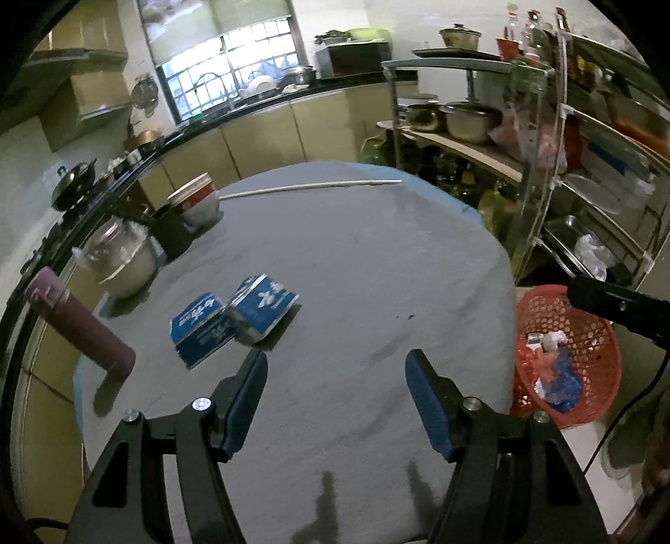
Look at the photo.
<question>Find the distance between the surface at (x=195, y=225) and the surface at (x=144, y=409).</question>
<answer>The straight-line distance between the surface at (x=195, y=225) and the surface at (x=144, y=409) is 0.416 m.</answer>
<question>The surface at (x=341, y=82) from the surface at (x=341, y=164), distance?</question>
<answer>A string stretched from the surface at (x=341, y=82) to the surface at (x=341, y=164) would measure 1.109 m.</answer>
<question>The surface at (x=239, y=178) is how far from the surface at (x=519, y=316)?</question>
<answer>Taking depth into account, the surface at (x=519, y=316) and the surface at (x=239, y=178) are 1.581 m apart.</answer>
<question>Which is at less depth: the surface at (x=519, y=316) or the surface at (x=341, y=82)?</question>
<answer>Of the surface at (x=519, y=316) and the surface at (x=341, y=82), the one in front from the camera's view is the surface at (x=519, y=316).</answer>
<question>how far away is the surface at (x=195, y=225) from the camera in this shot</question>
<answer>The depth of the surface at (x=195, y=225) is 0.525 m.</answer>
